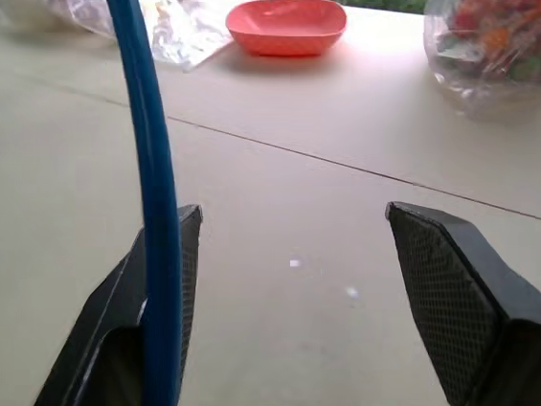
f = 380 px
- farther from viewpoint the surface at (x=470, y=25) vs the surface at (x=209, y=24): the surface at (x=209, y=24)
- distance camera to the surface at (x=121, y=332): 60 mm
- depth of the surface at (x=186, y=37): 457 mm
